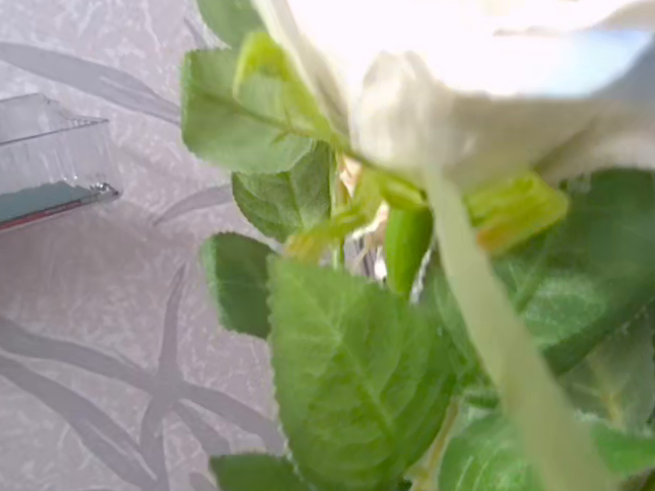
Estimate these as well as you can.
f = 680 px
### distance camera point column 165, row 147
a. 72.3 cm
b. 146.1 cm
a.

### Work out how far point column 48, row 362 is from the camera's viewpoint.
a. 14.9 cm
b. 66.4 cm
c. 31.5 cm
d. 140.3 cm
b.

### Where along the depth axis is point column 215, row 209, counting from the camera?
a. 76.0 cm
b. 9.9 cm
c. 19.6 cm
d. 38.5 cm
a.

